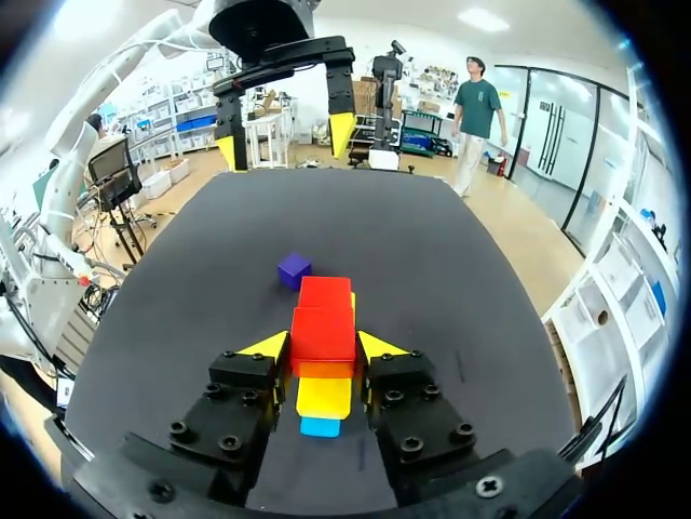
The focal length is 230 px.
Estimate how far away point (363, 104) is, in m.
3.08
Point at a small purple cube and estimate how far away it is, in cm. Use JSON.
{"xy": [294, 267], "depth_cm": 27.4}
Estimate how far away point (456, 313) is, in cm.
25.7
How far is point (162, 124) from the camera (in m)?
3.18
